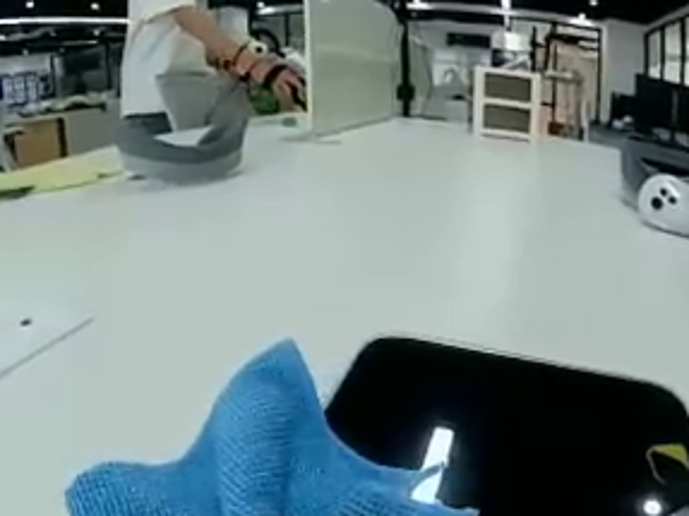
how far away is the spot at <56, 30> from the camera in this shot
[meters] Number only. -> 4.966
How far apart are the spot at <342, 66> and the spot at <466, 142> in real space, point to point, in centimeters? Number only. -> 32.9
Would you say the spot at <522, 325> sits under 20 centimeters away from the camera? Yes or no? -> No.
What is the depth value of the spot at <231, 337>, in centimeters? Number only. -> 24.1
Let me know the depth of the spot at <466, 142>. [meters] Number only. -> 1.082
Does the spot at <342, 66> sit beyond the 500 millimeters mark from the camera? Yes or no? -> Yes.
